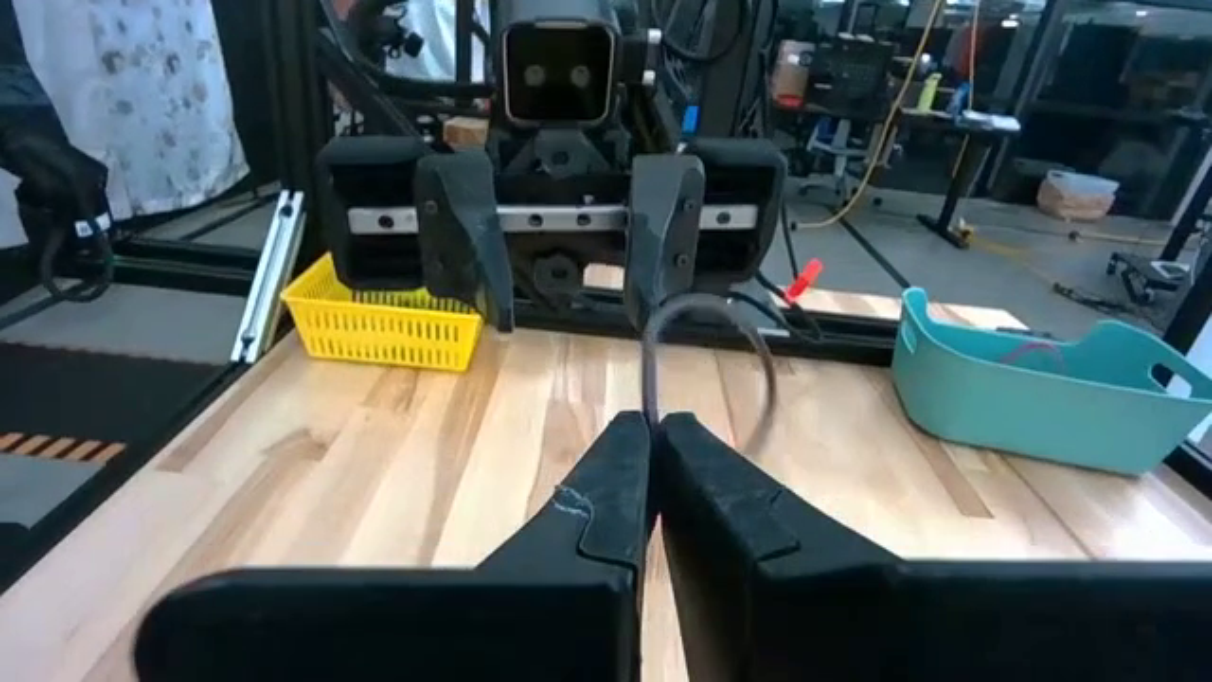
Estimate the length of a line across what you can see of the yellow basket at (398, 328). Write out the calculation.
True size ≈ 14.9 cm
Edge pixels: (285, 293), (469, 359)
Size in the image = √((469 − 285)² + (359 − 293)²) = 195 px
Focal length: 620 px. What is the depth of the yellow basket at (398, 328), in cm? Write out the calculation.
Distance = focal length × true size ÷ size in the image = 620 × 14.9 ÷ 195 = 47.4 cm
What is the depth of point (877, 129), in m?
3.635
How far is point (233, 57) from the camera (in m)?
2.990
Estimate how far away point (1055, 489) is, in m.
0.442
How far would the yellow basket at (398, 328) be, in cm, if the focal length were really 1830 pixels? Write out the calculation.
Distance = focal length × true size ÷ size in the image = 1830 × 14.9 ÷ 195 = 139.8 cm
